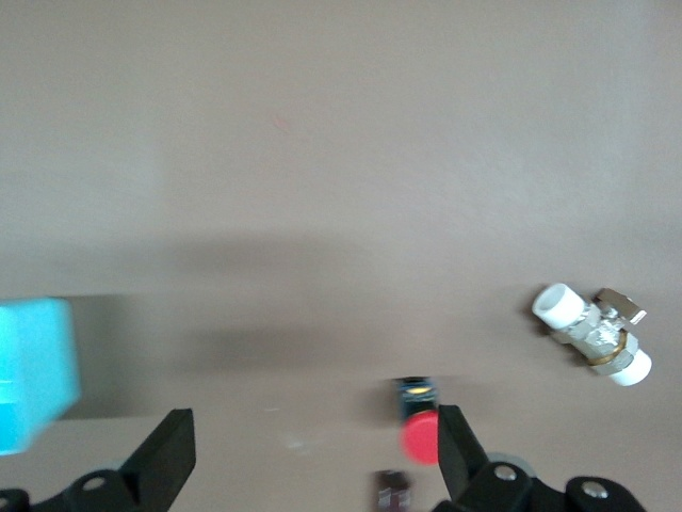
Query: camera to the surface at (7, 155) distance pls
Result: 0.347 metres
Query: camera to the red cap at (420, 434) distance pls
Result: 0.292 metres
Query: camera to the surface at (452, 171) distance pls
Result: 0.349 metres
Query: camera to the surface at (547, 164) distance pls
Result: 0.348 metres
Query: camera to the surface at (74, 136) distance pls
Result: 0.345 metres
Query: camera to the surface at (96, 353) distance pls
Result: 0.365 metres
